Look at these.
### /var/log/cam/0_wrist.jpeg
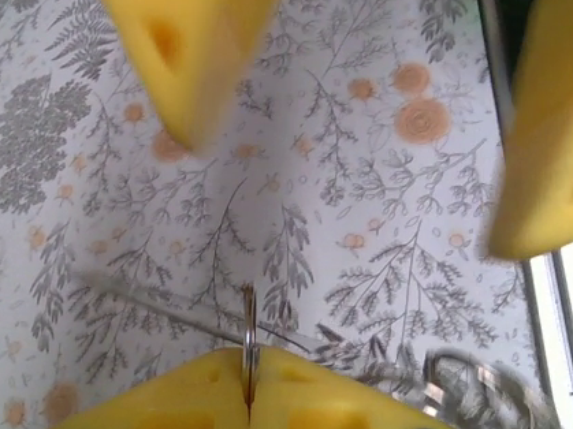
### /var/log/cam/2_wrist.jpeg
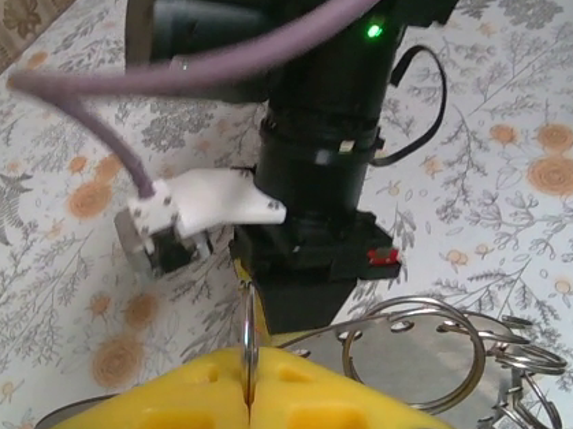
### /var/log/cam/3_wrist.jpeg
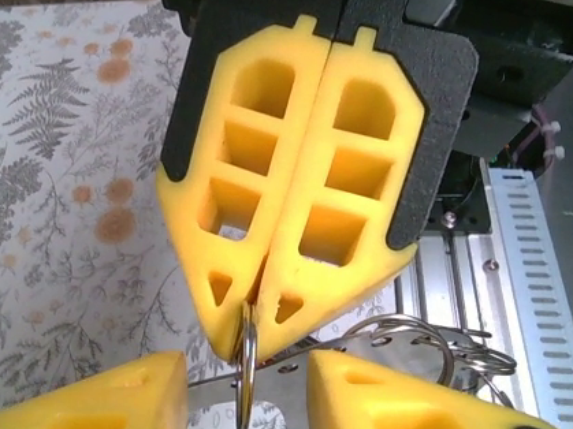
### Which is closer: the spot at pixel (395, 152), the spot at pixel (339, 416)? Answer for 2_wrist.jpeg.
Of the spot at pixel (339, 416) and the spot at pixel (395, 152), the one nearer the lens is the spot at pixel (339, 416).

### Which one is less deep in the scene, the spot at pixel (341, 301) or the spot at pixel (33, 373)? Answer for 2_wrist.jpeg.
Of the spot at pixel (341, 301) and the spot at pixel (33, 373), the lower depth value goes to the spot at pixel (341, 301).

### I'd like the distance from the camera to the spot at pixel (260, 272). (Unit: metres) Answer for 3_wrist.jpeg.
Measured from the camera, the spot at pixel (260, 272) is 0.102 m away.

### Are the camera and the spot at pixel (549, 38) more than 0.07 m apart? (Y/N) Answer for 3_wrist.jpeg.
Y

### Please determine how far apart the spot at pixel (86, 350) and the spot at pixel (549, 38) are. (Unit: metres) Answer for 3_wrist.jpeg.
A string stretched from the spot at pixel (86, 350) to the spot at pixel (549, 38) would measure 0.418 m.

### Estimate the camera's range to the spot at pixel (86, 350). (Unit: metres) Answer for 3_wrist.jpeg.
From where the picture was taken, the spot at pixel (86, 350) is about 0.438 m away.

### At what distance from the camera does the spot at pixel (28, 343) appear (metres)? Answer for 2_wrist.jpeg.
From where the picture was taken, the spot at pixel (28, 343) is about 0.413 m away.

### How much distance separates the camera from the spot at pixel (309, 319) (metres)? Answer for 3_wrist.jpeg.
The range from the camera to the spot at pixel (309, 319) is 0.100 m.

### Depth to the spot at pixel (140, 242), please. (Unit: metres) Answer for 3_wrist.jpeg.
Measured from the camera, the spot at pixel (140, 242) is 0.489 m away.

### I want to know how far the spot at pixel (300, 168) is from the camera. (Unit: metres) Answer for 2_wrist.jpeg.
The distance from the camera to the spot at pixel (300, 168) comes out to 0.255 m.

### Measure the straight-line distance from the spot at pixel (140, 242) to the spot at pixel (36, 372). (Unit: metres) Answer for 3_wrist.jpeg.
Going straight from the spot at pixel (140, 242) to the spot at pixel (36, 372) covers 0.139 m.

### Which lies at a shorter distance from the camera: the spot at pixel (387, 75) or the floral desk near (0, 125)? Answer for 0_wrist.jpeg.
When the spot at pixel (387, 75) and the floral desk near (0, 125) are compared by distance to the camera, the closer is the spot at pixel (387, 75).

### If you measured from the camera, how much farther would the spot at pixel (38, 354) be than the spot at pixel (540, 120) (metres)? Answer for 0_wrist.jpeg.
From the camera, the spot at pixel (38, 354) is more distant than the spot at pixel (540, 120) by 0.322 m.

